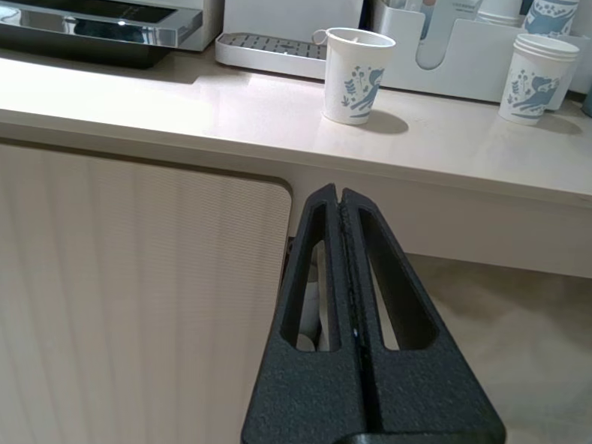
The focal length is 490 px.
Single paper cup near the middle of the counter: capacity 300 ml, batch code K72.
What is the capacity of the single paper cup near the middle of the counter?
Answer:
300 ml
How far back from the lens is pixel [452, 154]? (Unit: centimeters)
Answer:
52.2 centimeters
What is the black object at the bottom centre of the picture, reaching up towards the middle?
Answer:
A pair of gripper fingers
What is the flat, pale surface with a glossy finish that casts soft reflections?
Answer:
It is a countertop.
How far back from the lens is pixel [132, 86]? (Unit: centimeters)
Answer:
56.1 centimeters
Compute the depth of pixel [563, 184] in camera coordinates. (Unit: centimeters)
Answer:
49.8 centimeters
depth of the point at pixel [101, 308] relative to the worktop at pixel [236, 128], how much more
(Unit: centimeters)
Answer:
9.4 centimeters
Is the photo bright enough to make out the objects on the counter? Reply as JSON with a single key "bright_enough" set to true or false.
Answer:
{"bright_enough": true}
